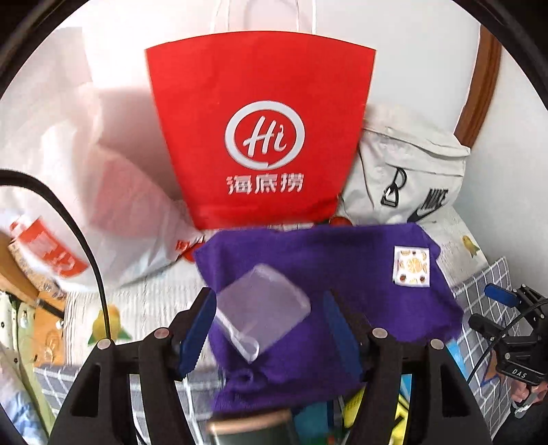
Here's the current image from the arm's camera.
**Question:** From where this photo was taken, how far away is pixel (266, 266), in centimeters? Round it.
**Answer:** 27cm

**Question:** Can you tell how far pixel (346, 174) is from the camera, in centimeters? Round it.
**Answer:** 26cm

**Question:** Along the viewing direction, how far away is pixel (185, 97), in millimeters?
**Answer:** 158mm

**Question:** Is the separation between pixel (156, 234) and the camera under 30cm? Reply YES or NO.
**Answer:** YES

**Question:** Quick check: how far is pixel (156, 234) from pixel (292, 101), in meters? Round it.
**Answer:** 0.22m

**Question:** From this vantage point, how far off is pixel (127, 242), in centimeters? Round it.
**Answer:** 20cm

